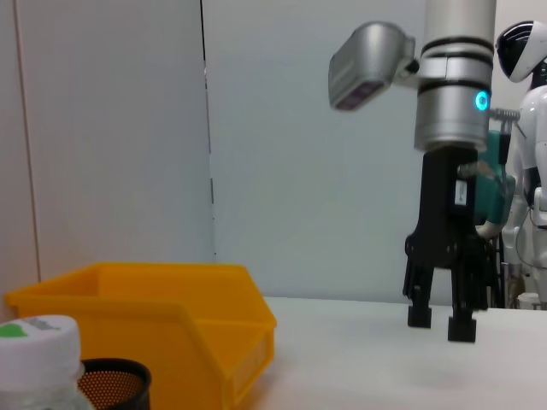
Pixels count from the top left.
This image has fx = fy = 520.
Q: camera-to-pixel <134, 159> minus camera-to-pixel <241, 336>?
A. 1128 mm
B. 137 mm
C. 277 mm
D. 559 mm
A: B
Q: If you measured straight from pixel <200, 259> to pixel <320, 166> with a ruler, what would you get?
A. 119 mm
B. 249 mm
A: B
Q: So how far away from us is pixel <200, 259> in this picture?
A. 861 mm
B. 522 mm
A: A
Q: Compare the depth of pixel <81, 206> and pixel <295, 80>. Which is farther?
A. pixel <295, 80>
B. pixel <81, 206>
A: A
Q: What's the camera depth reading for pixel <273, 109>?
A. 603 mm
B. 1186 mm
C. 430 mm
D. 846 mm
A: D
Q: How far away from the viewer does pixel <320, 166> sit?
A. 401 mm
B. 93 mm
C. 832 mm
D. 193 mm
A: C
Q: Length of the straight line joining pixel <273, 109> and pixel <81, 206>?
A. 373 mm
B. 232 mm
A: A
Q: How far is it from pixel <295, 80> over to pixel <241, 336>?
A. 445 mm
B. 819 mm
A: A
